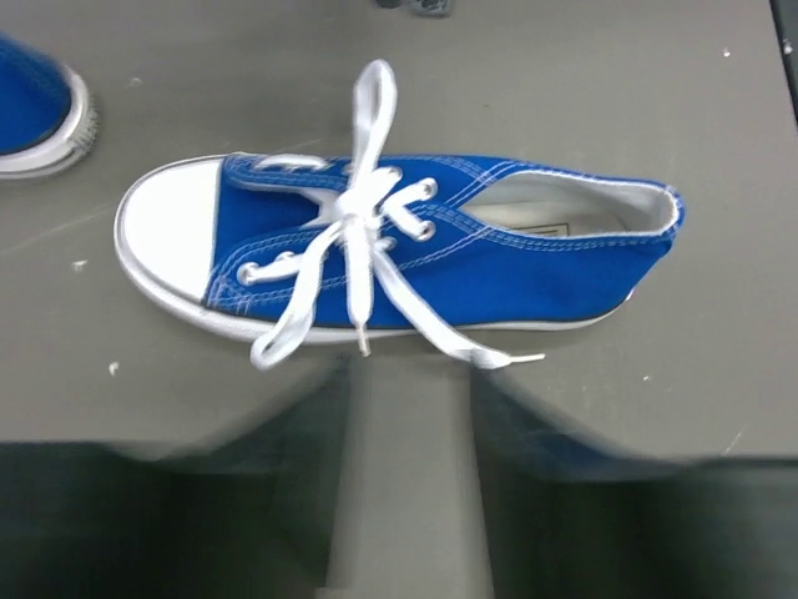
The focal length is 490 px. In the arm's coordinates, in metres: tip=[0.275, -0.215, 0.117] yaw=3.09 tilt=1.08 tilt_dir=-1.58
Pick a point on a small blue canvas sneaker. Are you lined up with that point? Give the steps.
Small blue canvas sneaker: at (264, 250)
Spot straight below the gripper: (425, 378)
Gap right in the image ≈ -0.071 m
Gap up in the image ≈ 0.055 m
Image right, in the arm's axes = (cos(yaw), sin(yaw)) = (cos(3.09), sin(3.09)) = (-0.999, 0.052)
Image up, in the arm's axes = (-sin(yaw), cos(yaw)) = (-0.052, -0.999)
Move = gap right × image right + gap up × image up = -0.071 × (-0.999, 0.052) + 0.055 × (-0.052, -0.999) = (0.068, -0.059) m
New position = tip + move = (0.275, -0.215) + (0.068, -0.059) = (0.343, -0.274) m
Distance to move = √(0.068² + (-0.059)²) = 0.090 m
Lined up (within 0.02 m)? 0.090 ≥ 0.02, so no
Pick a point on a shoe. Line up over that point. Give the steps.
Shoe: at (48, 121)
Spot straight below the gripper: (425, 378)
Gap right in the image ≈ -0.192 m
Gap up in the image ≈ 0.129 m
Image right, in the arm's axes = (cos(yaw), sin(yaw)) = (cos(3.09), sin(3.09)) = (-0.999, 0.052)
Image up, in the arm's axes = (-sin(yaw), cos(yaw)) = (-0.052, -0.999)
Move = gap right × image right + gap up × image up = -0.192 × (-0.999, 0.052) + 0.129 × (-0.052, -0.999) = (0.185, -0.139) m
New position = tip + move = (0.275, -0.215) + (0.185, -0.139) = (0.460, -0.354) m
Distance to move = √(0.185² + (-0.139)²) = 0.231 m
Lined up before moving (within 0.02 m)? 0.231 ≥ 0.02, so no
